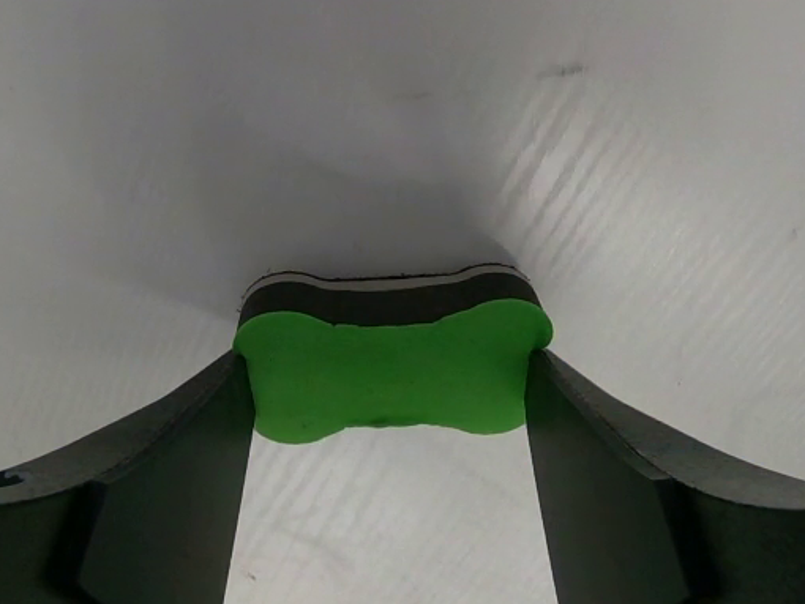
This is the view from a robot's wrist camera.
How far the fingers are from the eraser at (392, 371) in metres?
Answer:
0.008 m
